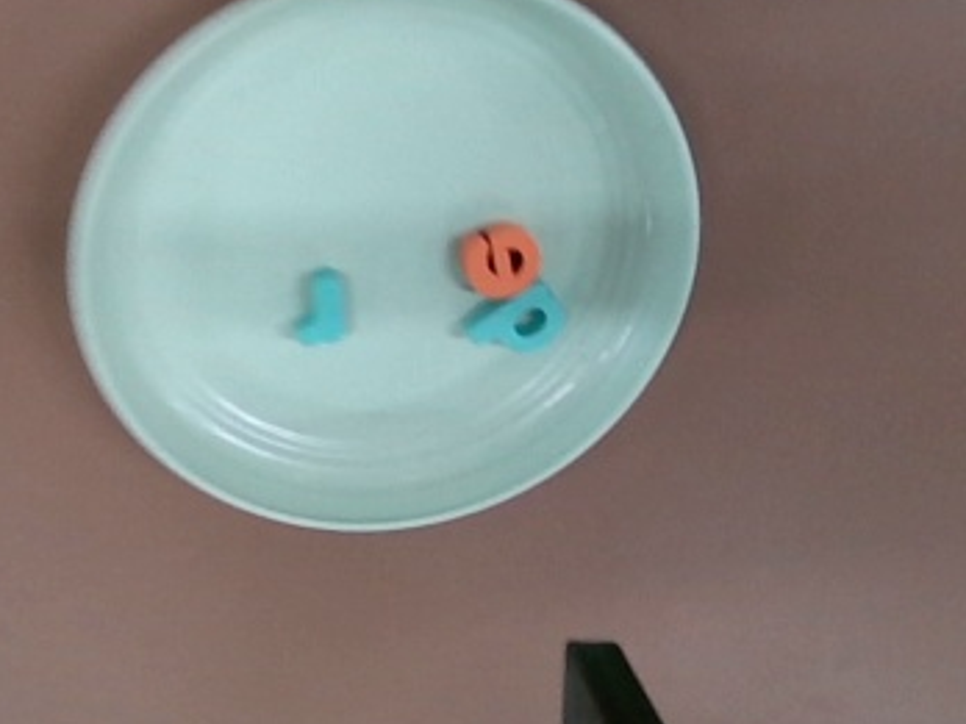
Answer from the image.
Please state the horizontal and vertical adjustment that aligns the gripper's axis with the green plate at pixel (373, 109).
Right: 1.0in / up: 3.6in
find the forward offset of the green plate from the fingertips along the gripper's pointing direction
7.2in
